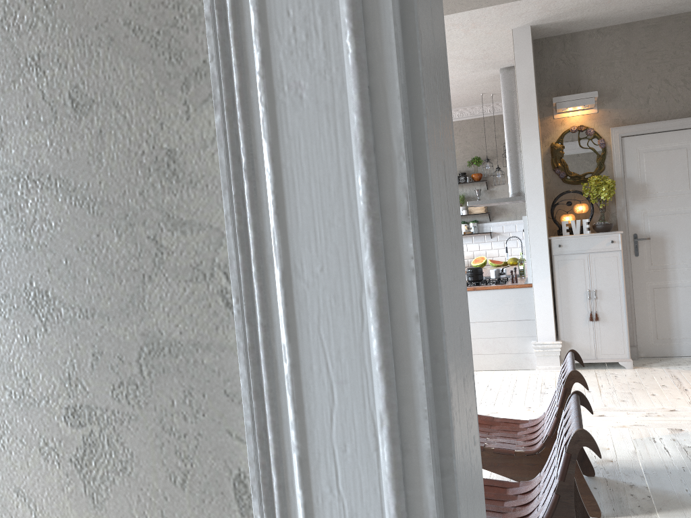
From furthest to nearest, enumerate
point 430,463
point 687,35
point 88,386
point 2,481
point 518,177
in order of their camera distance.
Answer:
point 518,177
point 687,35
point 2,481
point 88,386
point 430,463

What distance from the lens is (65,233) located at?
0.70 metres

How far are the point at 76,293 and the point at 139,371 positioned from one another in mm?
122

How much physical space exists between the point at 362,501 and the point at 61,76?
0.58m

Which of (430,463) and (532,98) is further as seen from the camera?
(532,98)

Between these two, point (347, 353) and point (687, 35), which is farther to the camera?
point (687, 35)

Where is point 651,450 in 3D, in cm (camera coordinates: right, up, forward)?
(170, -116, 362)

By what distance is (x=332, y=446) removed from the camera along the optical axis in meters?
0.59

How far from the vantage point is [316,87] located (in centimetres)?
58

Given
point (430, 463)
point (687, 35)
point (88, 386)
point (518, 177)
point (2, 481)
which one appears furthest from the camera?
point (518, 177)

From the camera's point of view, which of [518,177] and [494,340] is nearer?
[494,340]

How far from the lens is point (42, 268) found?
2.35ft

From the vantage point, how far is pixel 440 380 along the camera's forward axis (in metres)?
0.58

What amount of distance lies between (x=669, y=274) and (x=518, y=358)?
1.68 m

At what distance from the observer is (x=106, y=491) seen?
0.71 m

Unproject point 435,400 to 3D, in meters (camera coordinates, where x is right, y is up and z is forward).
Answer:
(0.06, -0.14, 0.59)

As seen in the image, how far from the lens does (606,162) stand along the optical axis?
594cm

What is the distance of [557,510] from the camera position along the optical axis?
6.80ft

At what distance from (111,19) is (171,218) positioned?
0.23m

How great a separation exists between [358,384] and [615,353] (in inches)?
221

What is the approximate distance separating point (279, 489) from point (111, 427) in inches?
9.2

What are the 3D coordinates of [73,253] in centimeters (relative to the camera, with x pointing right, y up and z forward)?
(-35, 1, 70)

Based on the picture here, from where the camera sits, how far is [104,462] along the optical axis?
27.8 inches
